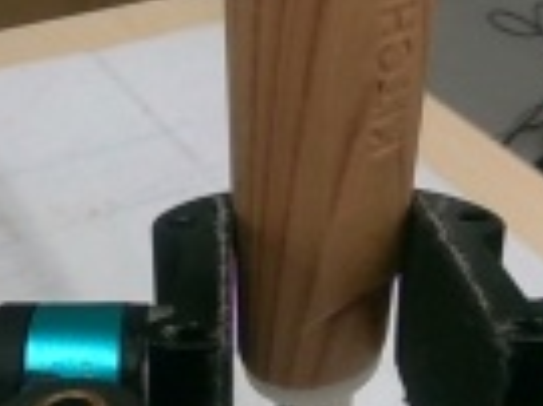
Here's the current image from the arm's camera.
Operator: How far back from the lens is the spot at pixel (384, 118)?
Robot: approximately 9.1 cm
Operator: What depth does the camera see the spot at pixel (54, 399) at?
Robot: approximately 6.7 cm
Operator: Give the depth of the spot at pixel (86, 239) relative to the camera.
Robot: approximately 49.4 cm
Operator: Depth estimate for the spot at pixel (191, 150), please.
Robot: approximately 57.2 cm
Operator: the depth at the spot at pixel (516, 10)?
Robot: approximately 229.0 cm
Operator: What depth does the camera see the spot at pixel (380, 86) at?
Robot: approximately 8.9 cm
